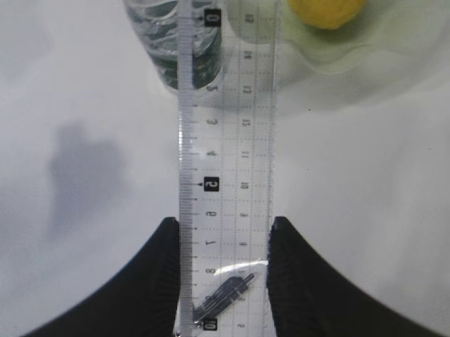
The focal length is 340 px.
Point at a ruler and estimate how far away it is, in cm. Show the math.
Location: (227, 116)
Opposite edges: (180, 168), (272, 168)
Size in pixels = 272 − 180 = 92 px
Physical size ≈ 3.1 cm
Distance = focal length × physical size ÷ size in pixels = 340 × 3.1 ÷ 92 = 11.5 cm
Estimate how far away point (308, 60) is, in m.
0.319
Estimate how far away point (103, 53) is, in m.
0.342
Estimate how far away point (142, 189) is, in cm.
31.1
